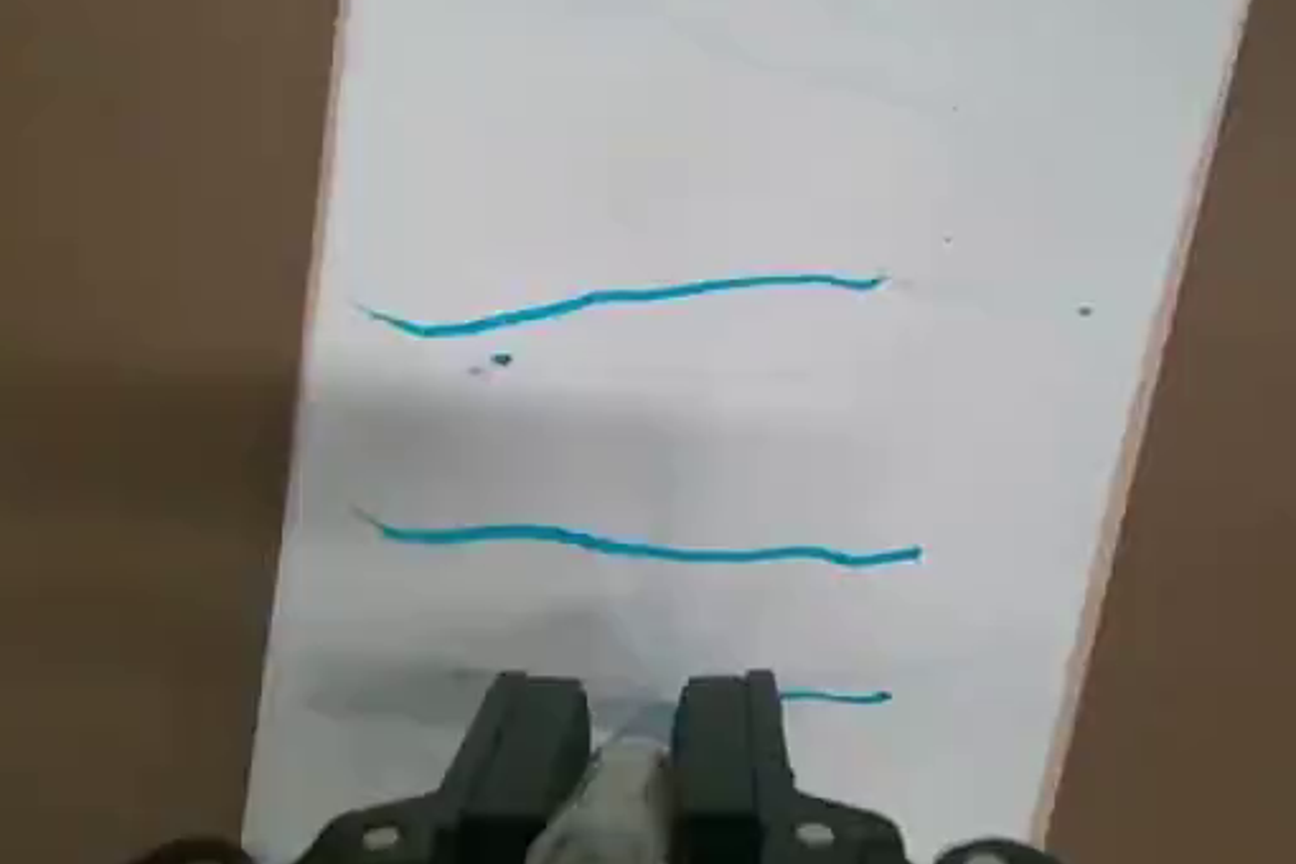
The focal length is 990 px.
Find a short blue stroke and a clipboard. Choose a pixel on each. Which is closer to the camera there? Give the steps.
Short blue stroke: pixel (837, 695), depth ~ 27.0 cm
Clipboard: pixel (641, 97), depth ~ 22.9 cm
Compare the depths: 22.9 < 27.0
Closer to the camera: clipboard
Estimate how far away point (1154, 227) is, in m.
0.261
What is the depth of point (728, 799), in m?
0.111
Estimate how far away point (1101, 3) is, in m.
0.247
